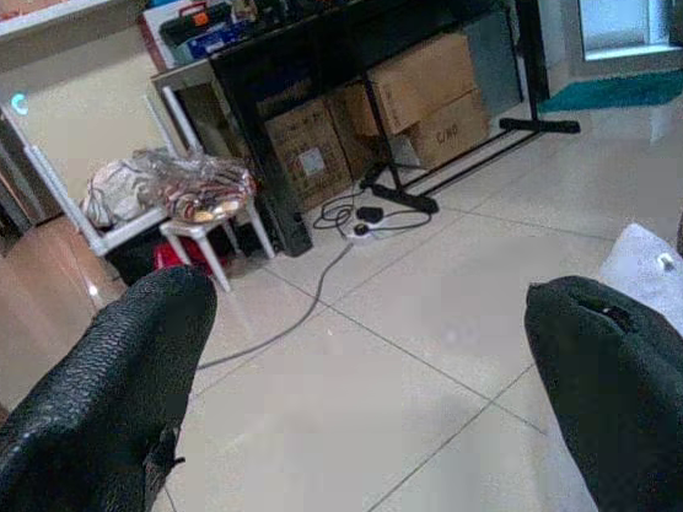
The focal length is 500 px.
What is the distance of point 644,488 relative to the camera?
7.1 cm

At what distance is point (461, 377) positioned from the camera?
1002 millimetres

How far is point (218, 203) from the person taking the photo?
1.536 m

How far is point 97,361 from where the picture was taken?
0.064 m

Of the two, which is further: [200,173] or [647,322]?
[200,173]

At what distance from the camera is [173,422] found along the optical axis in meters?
0.081

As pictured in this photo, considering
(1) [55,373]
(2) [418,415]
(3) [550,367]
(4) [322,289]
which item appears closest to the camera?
(1) [55,373]

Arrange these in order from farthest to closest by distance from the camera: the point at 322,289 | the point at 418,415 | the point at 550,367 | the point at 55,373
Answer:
1. the point at 322,289
2. the point at 418,415
3. the point at 550,367
4. the point at 55,373

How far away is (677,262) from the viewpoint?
0.516 meters

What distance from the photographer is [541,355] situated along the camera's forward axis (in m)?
0.100

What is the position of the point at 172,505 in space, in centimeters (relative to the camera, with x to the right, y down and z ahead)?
(-32.8, 48.5, 97.0)

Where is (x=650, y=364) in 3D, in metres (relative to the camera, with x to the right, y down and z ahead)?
(0.042, 0.015, 0.069)

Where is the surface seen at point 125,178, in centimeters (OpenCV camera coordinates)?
(-76.0, -27.5, 175.9)

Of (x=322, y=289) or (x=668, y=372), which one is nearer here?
(x=668, y=372)

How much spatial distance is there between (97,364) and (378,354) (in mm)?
1100

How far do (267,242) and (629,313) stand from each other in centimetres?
166.4

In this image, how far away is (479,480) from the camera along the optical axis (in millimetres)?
812

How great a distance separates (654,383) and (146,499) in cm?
7.2

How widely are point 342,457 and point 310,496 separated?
0.295ft

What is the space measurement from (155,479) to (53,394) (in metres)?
0.022

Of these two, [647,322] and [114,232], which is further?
[114,232]

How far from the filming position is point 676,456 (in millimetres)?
65
